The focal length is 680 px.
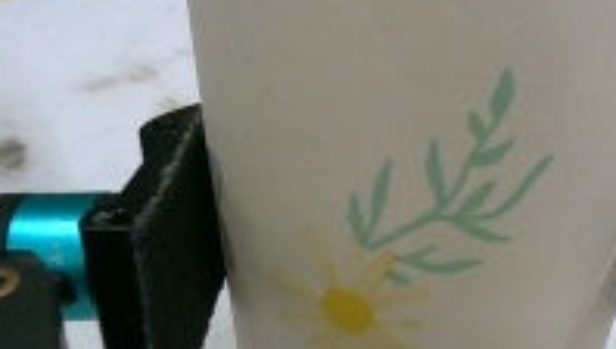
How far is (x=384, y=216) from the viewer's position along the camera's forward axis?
2.69 inches

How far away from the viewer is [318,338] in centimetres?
8.0

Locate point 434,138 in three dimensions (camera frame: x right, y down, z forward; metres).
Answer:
(0.012, -0.003, 0.064)

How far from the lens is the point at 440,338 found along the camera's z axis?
0.075m

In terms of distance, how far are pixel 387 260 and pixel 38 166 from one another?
0.814 ft

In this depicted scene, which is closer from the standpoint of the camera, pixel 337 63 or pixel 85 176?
pixel 337 63

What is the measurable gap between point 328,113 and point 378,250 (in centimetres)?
1.6

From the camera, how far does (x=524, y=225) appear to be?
2.68 inches

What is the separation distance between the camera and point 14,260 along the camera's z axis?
73 mm

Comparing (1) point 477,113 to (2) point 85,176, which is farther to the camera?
(2) point 85,176

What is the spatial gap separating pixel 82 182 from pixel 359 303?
0.224 meters

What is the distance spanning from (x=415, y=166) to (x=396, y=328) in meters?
0.020

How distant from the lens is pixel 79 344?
0.212 meters

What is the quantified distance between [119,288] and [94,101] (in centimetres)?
27.2

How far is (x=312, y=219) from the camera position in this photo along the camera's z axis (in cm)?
7.2

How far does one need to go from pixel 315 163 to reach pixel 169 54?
30.9 centimetres

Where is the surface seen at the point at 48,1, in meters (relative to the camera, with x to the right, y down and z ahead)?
(-0.156, -0.105, 0.427)

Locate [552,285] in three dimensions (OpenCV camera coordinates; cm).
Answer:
(2.7, 1.2, 7.3)

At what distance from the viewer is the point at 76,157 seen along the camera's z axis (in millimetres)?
293

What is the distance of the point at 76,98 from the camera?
0.332 meters

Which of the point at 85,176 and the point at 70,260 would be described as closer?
the point at 70,260
